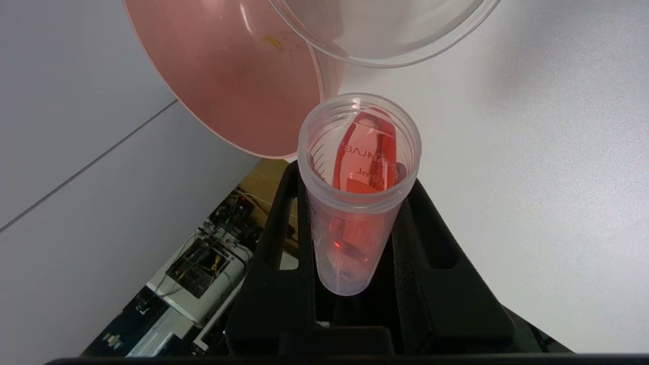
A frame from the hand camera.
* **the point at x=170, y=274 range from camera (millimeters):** 2388
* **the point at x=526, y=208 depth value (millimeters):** 248
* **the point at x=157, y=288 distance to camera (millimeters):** 2344
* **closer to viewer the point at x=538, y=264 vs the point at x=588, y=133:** point at x=588, y=133
